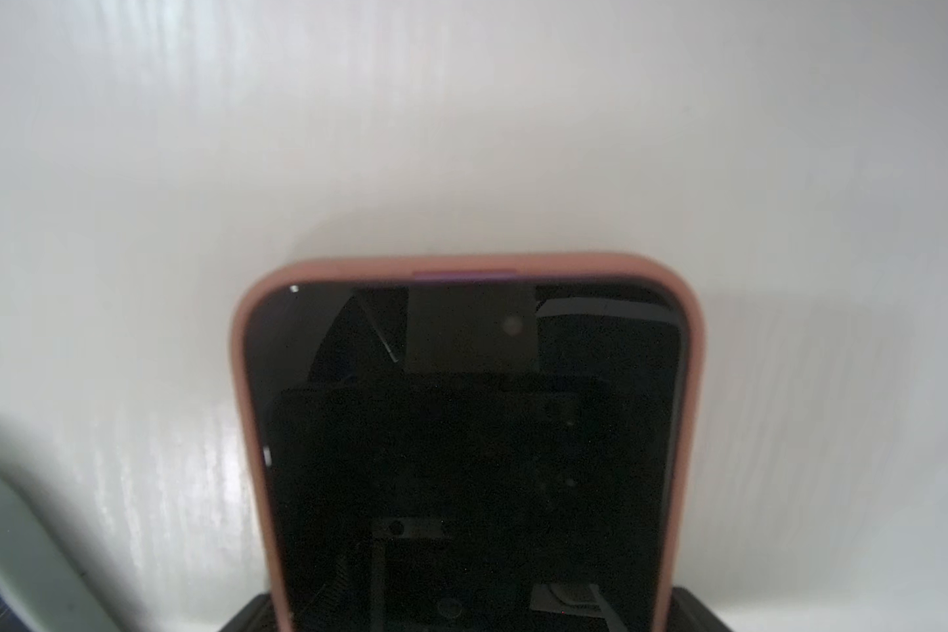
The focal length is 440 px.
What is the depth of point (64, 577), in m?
0.087
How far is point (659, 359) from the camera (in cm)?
7.0
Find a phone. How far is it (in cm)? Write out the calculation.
Location: (466, 399)
Edge pixels: (259, 513), (681, 509)
Apparent size = √((681 - 259)² + (513 - 509)²) = 422 px
Real size ≈ 7.5 cm
Depth = focal length × real size / apparent size = 440 × 7.5 / 422 = 7.8 cm
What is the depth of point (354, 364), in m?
0.071
